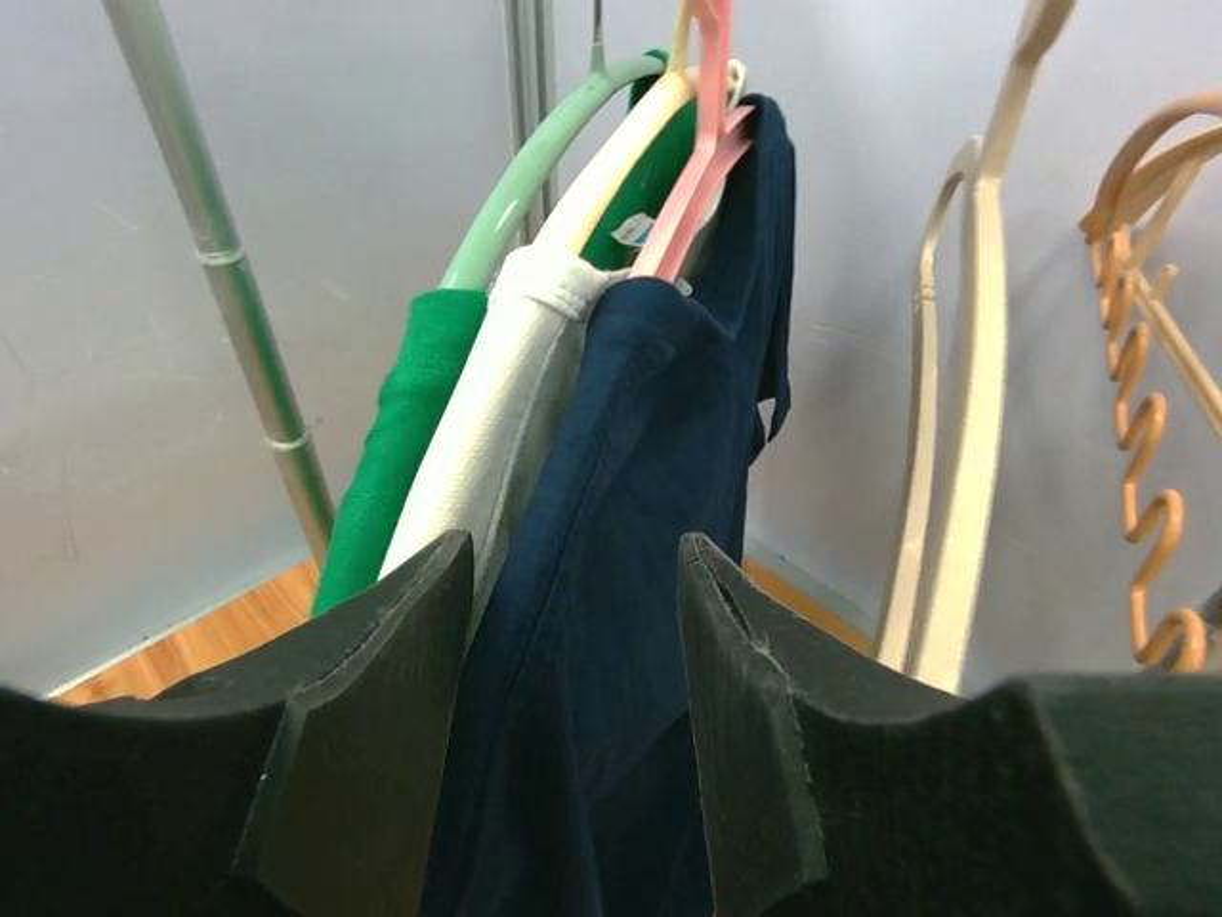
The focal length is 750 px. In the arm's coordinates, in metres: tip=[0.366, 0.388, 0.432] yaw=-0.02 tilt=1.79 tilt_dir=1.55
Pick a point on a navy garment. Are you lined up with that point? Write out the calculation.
Navy garment: at (569, 793)
Spot straight below the gripper: (573, 562)
Offset right in the image ≈ -0.002 m
Offset up in the image ≈ -0.021 m
Image right, in the arm's axes = (cos(yaw), sin(yaw)) = (cos(-0.02), sin(-0.02)) = (1.000, -0.020)
Image up, in the arm's axes = (-sin(yaw), cos(yaw)) = (0.020, 1.000)
Move = offset right × image right + offset up × image up = -0.002 × (1.000, -0.020) + (-0.021) × (0.020, 1.000) = (-0.002, -0.021) m
New position = tip + move = (0.366, 0.388) + (-0.002, -0.021) = (0.364, 0.367) m
Distance to move = √((-0.002)² + (-0.021)²) = 0.021 m
Lined up (within 0.02 m)? 0.021 ≥ 0.02, so no
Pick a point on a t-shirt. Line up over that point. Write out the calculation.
T-shirt: at (482, 467)
Spot straight below the gripper: (573, 562)
Offset right in the image ≈ -0.020 m
Offset up in the image ≈ 0.017 m
Image right, in the arm's axes = (cos(yaw), sin(yaw)) = (cos(-0.02), sin(-0.02)) = (1.000, -0.020)
Image up, in the arm's axes = (-sin(yaw), cos(yaw)) = (0.020, 1.000)
Move = offset right × image right + offset up × image up = -0.020 × (1.000, -0.020) + 0.017 × (0.020, 1.000) = (-0.020, 0.017) m
New position = tip + move = (0.366, 0.388) + (-0.020, 0.017) = (0.346, 0.405) m
Distance to move = √((-0.020)² + 0.017²) = 0.026 m
Already lined up (within 0.02 m)? 0.026 ≥ 0.02, so no
